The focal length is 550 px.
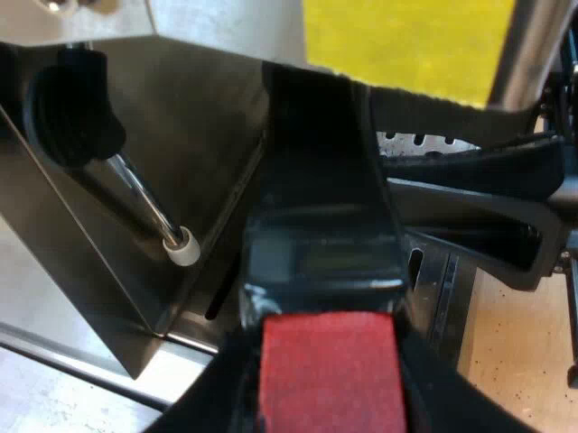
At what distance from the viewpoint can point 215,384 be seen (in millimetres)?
85

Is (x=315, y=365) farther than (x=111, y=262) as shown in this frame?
No

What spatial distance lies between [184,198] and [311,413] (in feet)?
0.55

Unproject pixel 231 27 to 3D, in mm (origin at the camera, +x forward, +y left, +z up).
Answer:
(83, 10, 31)

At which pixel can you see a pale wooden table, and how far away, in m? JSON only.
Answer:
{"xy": [516, 353], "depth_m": 0.286}

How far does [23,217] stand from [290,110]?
96mm

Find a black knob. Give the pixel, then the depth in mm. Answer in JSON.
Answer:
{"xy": [77, 108], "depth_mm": 145}

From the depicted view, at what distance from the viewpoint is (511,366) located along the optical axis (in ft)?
0.92

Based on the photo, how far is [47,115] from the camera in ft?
0.46

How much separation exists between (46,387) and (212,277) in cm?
8.0

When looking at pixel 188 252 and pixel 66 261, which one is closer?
pixel 66 261

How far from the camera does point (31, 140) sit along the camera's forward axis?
0.14m

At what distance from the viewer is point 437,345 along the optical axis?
230 mm

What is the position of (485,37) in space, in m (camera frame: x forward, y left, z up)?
(0.068, -0.023, 0.024)

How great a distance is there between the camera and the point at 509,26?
6.6 cm

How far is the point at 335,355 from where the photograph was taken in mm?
74

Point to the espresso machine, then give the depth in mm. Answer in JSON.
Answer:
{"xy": [217, 108], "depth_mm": 237}

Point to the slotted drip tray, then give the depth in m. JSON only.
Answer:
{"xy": [425, 279], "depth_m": 0.250}

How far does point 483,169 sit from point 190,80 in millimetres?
114

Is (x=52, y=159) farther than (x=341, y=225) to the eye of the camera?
Yes

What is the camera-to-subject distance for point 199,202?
0.797ft

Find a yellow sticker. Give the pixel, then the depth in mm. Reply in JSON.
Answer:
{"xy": [407, 45], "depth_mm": 73}

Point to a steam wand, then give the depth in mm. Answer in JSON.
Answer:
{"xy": [135, 194], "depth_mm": 191}
